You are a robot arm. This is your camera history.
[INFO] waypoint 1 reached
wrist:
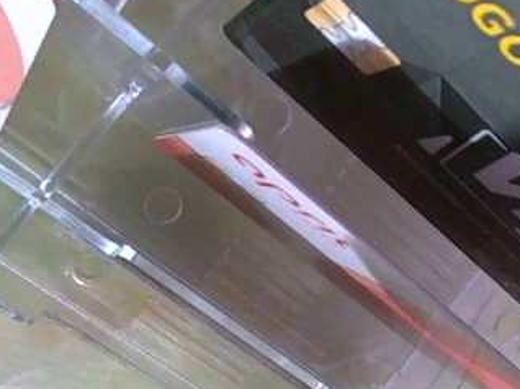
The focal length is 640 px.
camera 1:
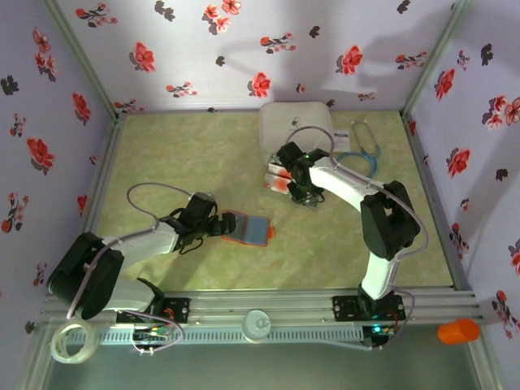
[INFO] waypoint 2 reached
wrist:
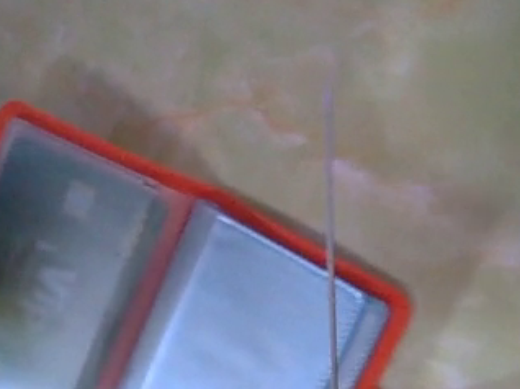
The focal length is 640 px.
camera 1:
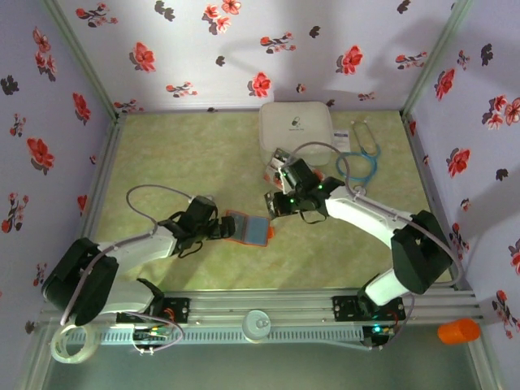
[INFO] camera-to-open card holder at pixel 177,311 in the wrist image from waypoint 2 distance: 20.5cm
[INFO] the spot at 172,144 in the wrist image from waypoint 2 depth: 22.0cm
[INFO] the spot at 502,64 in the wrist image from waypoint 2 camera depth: 17.1cm
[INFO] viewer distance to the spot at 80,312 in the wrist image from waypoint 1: 14.8cm
